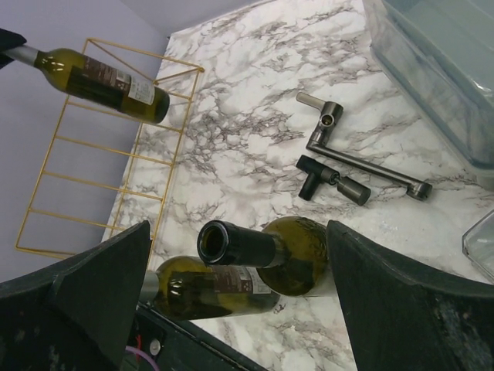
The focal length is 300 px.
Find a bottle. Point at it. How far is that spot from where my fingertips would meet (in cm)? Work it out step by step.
Where the fingertips would meet: pixel (237, 227), depth ≈ 14.9 cm
Bottle: pixel (78, 75), depth ≈ 48.1 cm
Forward = object depth - fingertip depth = 48.1 - 14.9 = 33.2 cm
Right of the fingertips ≈ -26.9 cm
Down from the fingertips ≈ -20.0 cm
Straight-line distance = √(forward² + right² + down²) = √(33.2² + (-26.9)² + (-20.0)²) = 47.2 cm
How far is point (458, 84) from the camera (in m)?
0.218
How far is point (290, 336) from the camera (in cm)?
44.9
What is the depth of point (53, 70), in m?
0.470
